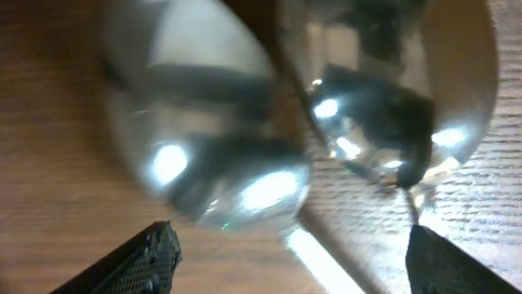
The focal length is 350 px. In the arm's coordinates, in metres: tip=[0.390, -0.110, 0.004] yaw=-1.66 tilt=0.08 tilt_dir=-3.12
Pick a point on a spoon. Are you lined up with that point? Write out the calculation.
Spoon: pixel (213, 160)
Spot straight below the gripper: (287, 204)
Offset right in the image ≈ -0.018 m
Offset up in the image ≈ 0.028 m
Image right, in the arm's axes = (cos(yaw), sin(yaw)) = (cos(-1.66), sin(-1.66)) = (-0.089, -0.996)
Image up, in the arm's axes = (-sin(yaw), cos(yaw)) = (0.996, -0.089)
Move = offset right · image right + offset up · image up = -0.018 · (-0.089, -0.996) + 0.028 · (0.996, -0.089) = (0.029, 0.015) m
Goal = tip + move = (0.390, -0.110) + (0.029, 0.015) = (0.419, -0.095) m
Distance to move = √(0.029² + 0.015²) = 0.033 m
Lined up (within 0.02 m)? 0.033 ≥ 0.02, so no
